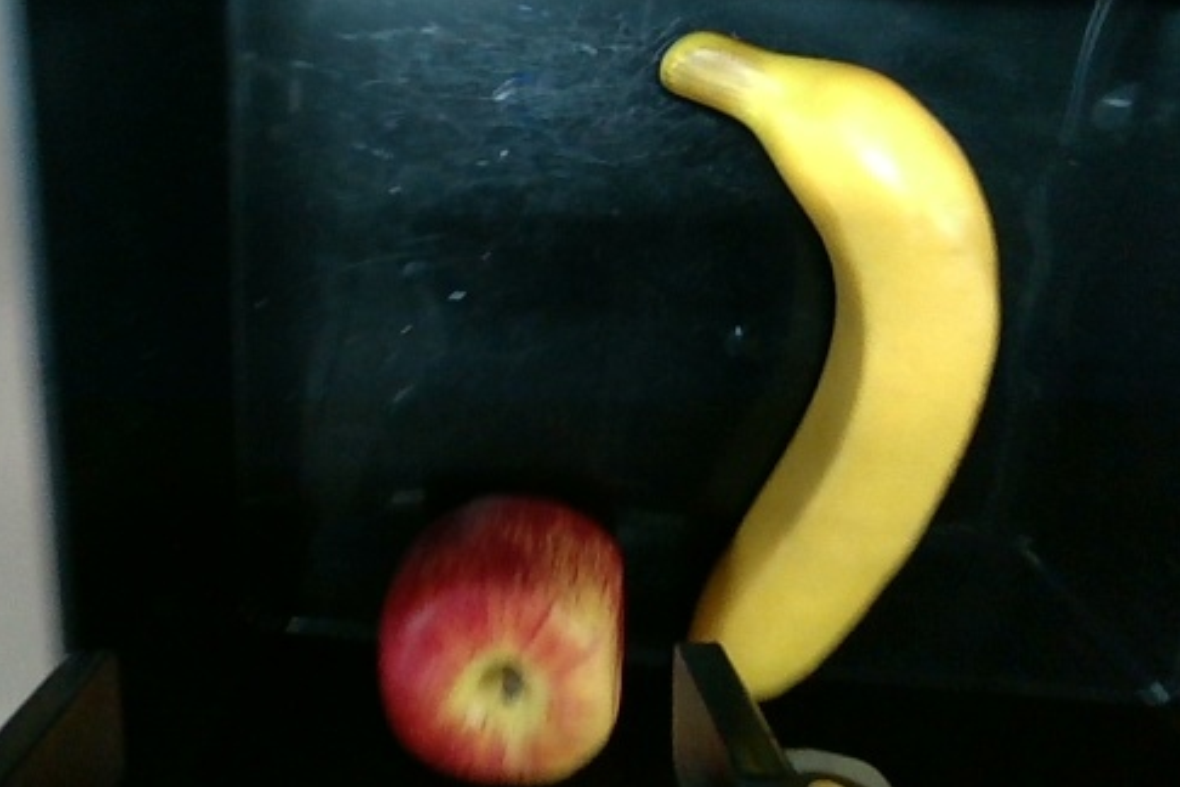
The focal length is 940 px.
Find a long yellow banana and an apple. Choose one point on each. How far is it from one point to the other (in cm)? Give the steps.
Long yellow banana: at (882, 180), depth ≈ 22.6 cm
Apple: at (498, 623), depth ≈ 23.5 cm
Difference across the image ≈ 14.3 cm
Depth difference = 23.5 − 22.6 = 0.9 cm
Straight-line distance = √(difference across the image² + depth difference²) = √(14.3² + 0.9²) = 14.3 cm
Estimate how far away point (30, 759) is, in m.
0.118
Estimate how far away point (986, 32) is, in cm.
24.5
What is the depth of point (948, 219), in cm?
22.4
